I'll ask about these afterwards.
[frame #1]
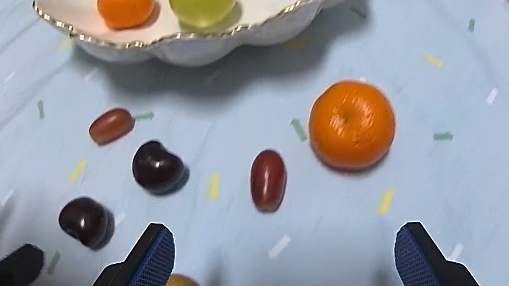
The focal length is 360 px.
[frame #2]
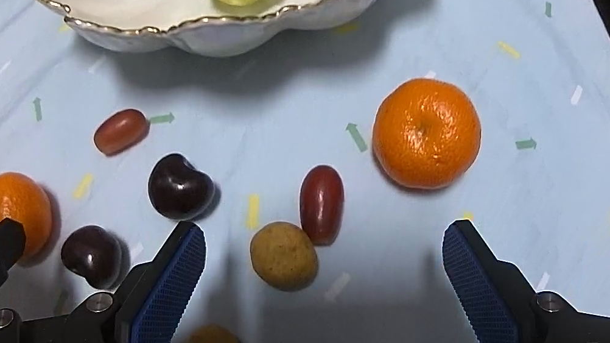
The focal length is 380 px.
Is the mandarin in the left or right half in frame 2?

right

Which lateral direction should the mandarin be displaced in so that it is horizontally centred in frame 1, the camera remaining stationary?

left

